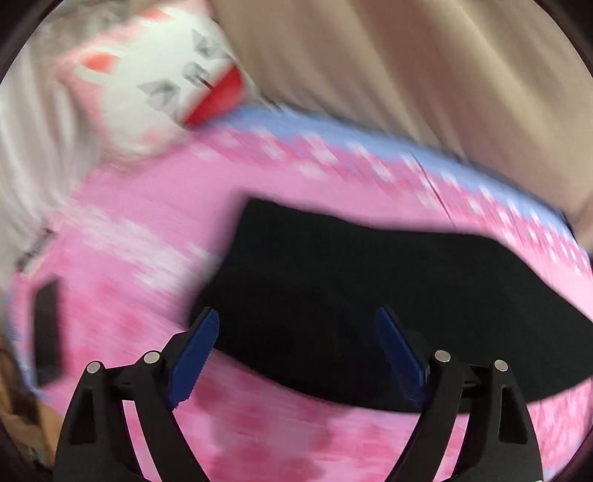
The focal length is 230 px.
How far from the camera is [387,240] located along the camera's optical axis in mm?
242

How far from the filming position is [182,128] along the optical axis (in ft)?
1.198

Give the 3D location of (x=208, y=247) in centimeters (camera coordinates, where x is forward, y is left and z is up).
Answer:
(24.6, 10.0, 0.2)

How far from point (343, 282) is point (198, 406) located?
0.175m

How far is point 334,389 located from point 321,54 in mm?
495

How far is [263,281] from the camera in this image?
212 mm

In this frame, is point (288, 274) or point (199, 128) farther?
point (199, 128)

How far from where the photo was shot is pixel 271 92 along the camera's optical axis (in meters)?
0.439

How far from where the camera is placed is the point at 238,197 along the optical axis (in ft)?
0.973

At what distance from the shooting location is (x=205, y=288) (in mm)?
211

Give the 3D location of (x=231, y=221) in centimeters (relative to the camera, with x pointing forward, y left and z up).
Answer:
(26.9, 8.1, 3.3)

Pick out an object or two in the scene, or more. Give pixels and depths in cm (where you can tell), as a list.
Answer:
- phone (46, 330)
- beige curtain (408, 74): 28.1 cm
- plump white cushion (148, 74)
- pants (352, 297): 20.6 cm

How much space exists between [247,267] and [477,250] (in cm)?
28.2

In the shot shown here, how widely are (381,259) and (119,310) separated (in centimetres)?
28.8

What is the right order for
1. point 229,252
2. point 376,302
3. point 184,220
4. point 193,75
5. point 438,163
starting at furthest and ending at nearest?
point 438,163 > point 193,75 > point 184,220 > point 229,252 > point 376,302

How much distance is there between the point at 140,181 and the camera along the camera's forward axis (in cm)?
31.9

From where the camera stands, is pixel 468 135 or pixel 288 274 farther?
pixel 468 135

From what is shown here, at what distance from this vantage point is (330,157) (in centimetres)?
37.1
